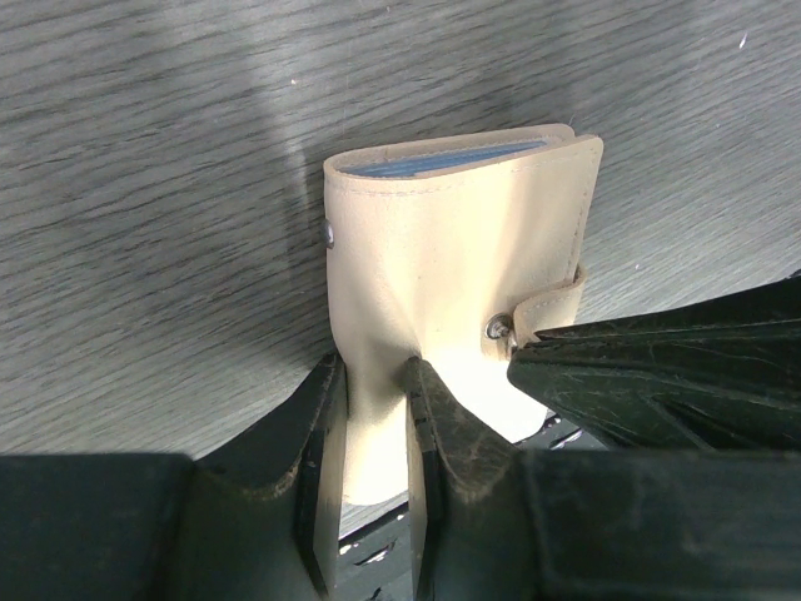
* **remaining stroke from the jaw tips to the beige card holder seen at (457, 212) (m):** 0.012
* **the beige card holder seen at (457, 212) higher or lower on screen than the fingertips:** higher
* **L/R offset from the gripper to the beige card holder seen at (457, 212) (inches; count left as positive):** -0.8
